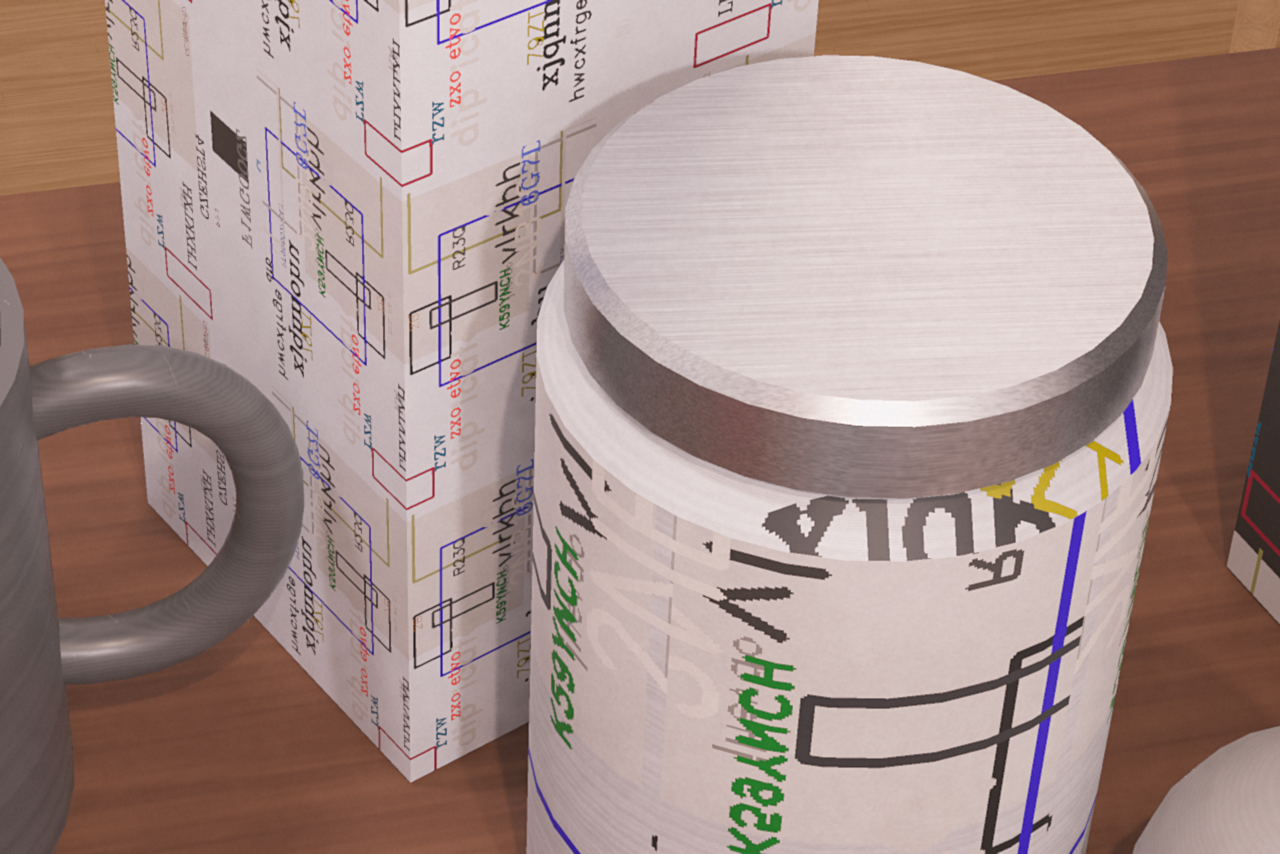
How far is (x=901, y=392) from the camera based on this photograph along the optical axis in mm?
364

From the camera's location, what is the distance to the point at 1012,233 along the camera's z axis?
1.272 ft

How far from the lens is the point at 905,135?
1.321ft

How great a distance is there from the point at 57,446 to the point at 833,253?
19.5 cm

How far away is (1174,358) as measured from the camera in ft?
1.85

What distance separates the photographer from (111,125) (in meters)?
2.02

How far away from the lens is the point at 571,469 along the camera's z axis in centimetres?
39.1

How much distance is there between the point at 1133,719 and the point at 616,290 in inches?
6.14

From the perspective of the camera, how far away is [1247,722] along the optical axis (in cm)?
49.7

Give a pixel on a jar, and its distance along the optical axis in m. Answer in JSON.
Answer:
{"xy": [840, 469], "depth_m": 0.367}

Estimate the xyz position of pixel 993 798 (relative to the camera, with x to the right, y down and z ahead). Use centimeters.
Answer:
(4.5, 4.7, 40.6)

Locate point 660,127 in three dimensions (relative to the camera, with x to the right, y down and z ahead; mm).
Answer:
(3, -38, 402)

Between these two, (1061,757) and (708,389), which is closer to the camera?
(708,389)

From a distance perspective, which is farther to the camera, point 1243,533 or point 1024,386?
point 1243,533

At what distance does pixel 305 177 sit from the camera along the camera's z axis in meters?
0.43

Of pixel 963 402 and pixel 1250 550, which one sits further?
pixel 1250 550

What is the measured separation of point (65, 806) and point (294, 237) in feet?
0.31

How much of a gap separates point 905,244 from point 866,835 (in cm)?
7.6
